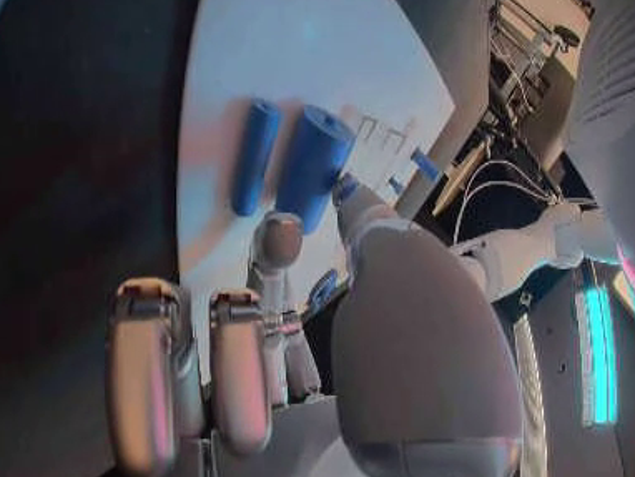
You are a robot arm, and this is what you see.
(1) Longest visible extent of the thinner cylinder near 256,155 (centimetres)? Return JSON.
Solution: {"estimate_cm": 5.0}
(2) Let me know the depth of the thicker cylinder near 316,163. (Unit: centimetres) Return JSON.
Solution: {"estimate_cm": 11.4}
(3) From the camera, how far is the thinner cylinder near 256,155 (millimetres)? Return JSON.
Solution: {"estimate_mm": 96}
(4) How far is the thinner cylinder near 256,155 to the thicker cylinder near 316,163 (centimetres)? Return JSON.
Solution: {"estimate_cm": 3.3}
